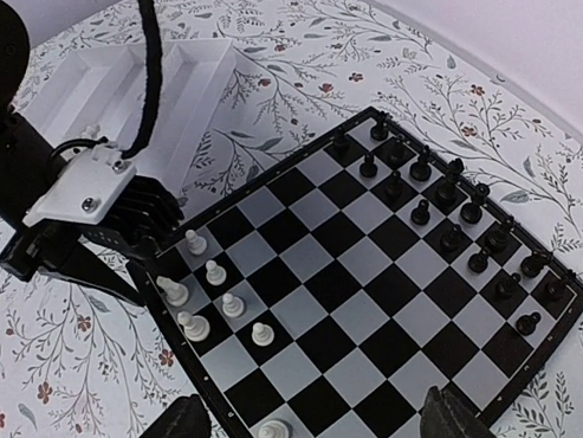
The difference in camera distance, the surface at 149,384 minus the surface at 174,430, is 20.6cm.
Looking at the surface at 475,123 and the surface at 304,381, the camera sits closer to the surface at 304,381.
Between the surface at 174,430 and the surface at 439,225, the distance is 28.0cm.
